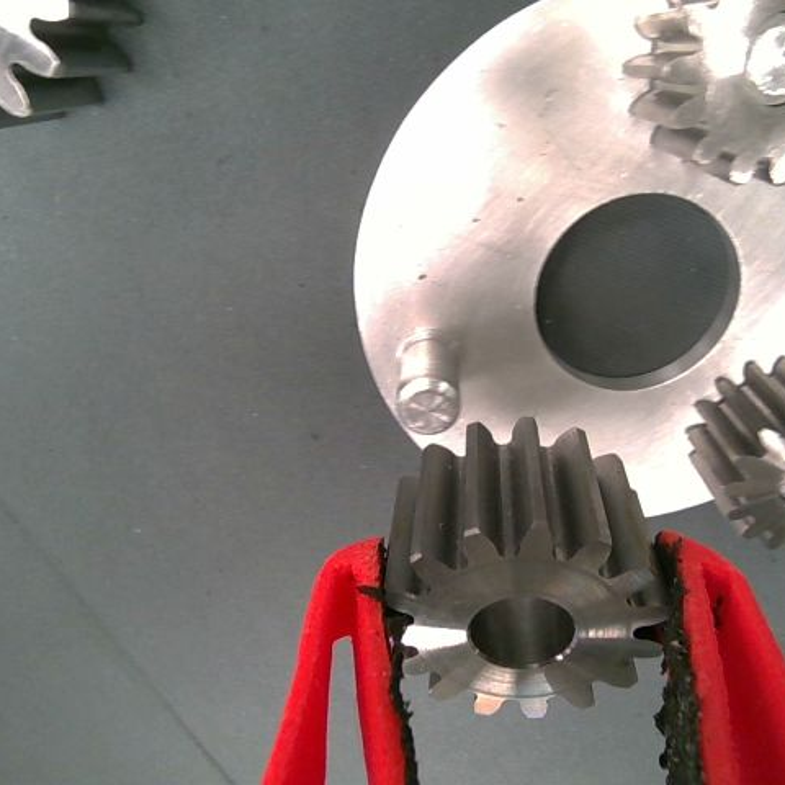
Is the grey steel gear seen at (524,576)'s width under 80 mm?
Yes
